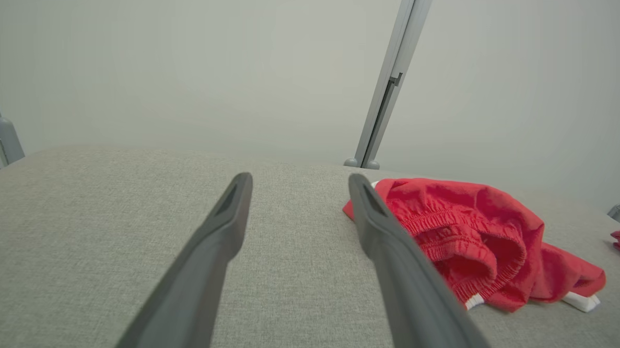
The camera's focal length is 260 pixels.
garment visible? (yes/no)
yes
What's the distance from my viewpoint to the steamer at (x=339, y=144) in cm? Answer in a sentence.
I can't spot any steamer.
